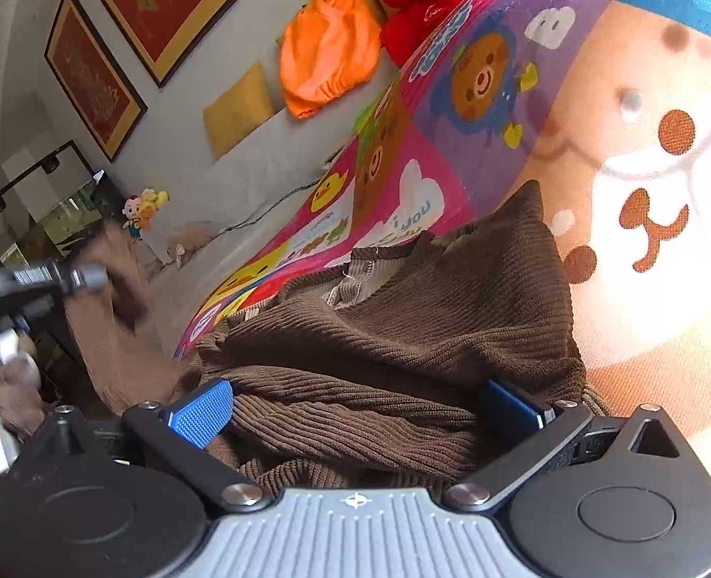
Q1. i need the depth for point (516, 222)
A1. 0.175 m

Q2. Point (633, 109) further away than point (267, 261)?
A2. no

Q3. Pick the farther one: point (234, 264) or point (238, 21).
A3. point (238, 21)

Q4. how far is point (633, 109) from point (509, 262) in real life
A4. 0.105 m

